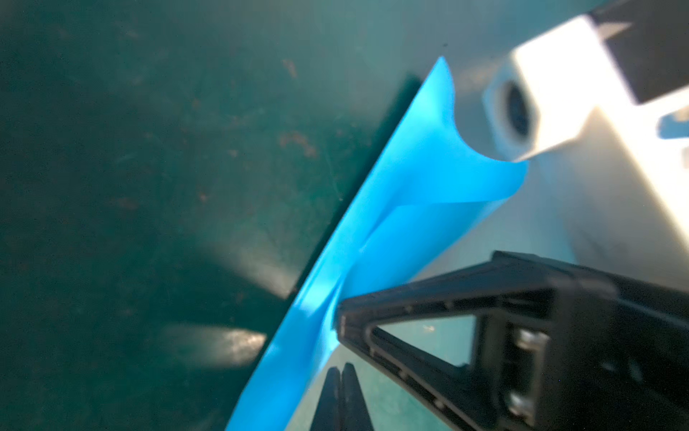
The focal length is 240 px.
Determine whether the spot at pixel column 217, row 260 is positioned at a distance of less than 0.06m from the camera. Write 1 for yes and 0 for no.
0
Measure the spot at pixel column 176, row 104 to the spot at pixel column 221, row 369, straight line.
approx. 0.081m
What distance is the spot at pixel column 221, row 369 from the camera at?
approx. 0.085m
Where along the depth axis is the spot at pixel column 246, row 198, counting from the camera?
approx. 0.081m
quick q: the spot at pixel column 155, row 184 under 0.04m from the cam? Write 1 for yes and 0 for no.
0
